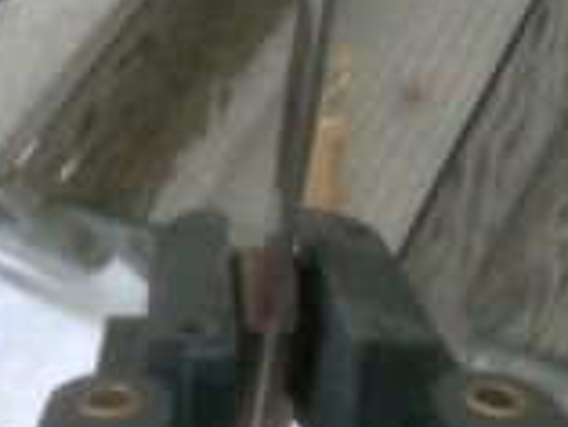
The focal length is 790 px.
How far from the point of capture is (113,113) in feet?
1.054

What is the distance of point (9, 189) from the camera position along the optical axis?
330 millimetres

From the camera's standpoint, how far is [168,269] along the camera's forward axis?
0.090 m

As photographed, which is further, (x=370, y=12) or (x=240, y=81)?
(x=370, y=12)

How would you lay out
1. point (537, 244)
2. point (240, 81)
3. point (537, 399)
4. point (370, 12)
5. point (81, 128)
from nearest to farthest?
point (537, 399)
point (537, 244)
point (81, 128)
point (240, 81)
point (370, 12)

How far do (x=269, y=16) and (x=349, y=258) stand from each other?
1.037 ft

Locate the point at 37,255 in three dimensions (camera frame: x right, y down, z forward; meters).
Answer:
(-0.131, 0.022, 0.407)

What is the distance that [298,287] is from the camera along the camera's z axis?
9.5 cm

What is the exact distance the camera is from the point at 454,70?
362 mm

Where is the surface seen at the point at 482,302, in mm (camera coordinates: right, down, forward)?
(50, 23, 207)

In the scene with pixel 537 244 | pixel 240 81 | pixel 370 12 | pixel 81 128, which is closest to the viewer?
pixel 537 244

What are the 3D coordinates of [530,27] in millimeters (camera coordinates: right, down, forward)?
(76, -58, 256)

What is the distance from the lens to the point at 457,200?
0.241 meters

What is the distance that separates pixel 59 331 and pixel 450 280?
0.199 m

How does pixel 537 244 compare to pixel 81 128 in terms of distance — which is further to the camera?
pixel 81 128

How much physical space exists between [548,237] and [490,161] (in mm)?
33

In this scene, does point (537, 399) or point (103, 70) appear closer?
point (537, 399)

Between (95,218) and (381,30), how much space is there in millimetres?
182

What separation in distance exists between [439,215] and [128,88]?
0.509ft

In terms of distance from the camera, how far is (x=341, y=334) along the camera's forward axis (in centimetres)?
7.9

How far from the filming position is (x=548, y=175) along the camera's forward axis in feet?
0.735

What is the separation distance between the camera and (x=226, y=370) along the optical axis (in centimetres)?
7.5

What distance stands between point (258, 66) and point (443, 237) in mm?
179
